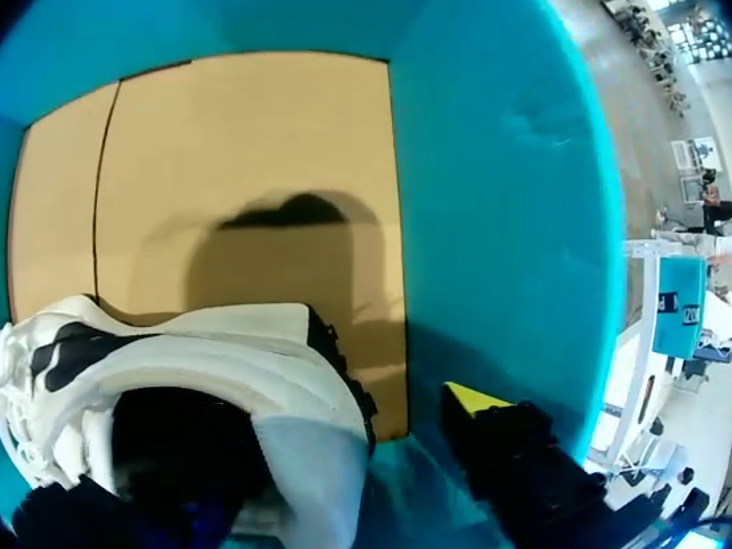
Query: Need to know if the cardboard floor at (245, 154) is further from the camera than the spot at pixel (164, 362).
A. No B. Yes
Result: B
Query: Need to know if the spot at pixel (466, 92) is further from the camera than the spot at pixel (451, 362).
A. Yes B. No
Result: B
Query: Need to know if the spot at pixel (449, 49) is further from the camera than the spot at pixel (412, 436).
A. No B. Yes
Result: A
Query: i need the depth for the spot at pixel (380, 249)
A. 0.172 m B. 0.268 m
Result: A
Query: Q: distance between the cardboard floor at (245, 154) and the spot at pixel (451, 362)?
A. 0.105 m B. 0.067 m C. 0.256 m D. 0.164 m
Result: D
Query: What's the camera's distance to the spot at pixel (304, 255)?
A. 0.073 m B. 0.350 m C. 0.160 m D. 0.769 m
Result: C
